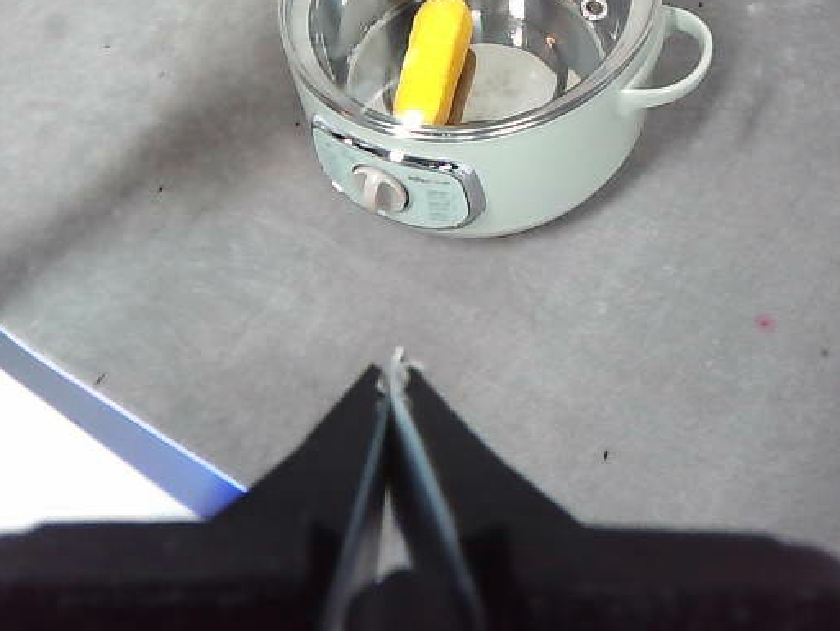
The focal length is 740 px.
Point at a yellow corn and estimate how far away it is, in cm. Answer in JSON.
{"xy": [433, 63], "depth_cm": 50.1}
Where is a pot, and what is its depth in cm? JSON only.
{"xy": [514, 174], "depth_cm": 44.2}
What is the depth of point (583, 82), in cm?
42.2
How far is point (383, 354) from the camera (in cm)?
50.2
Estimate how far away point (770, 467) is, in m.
0.430
